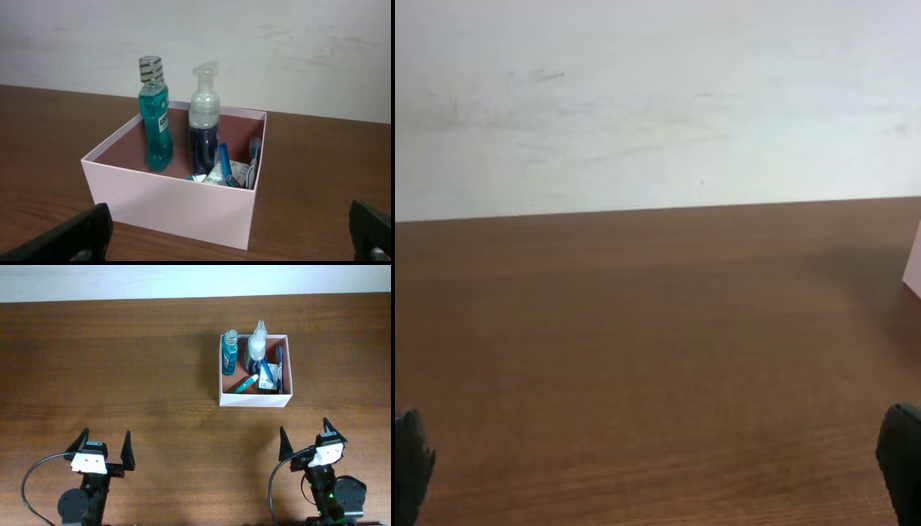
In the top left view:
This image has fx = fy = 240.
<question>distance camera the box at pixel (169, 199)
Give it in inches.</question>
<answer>9.9 inches</answer>
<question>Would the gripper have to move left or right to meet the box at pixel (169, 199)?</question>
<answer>left</answer>
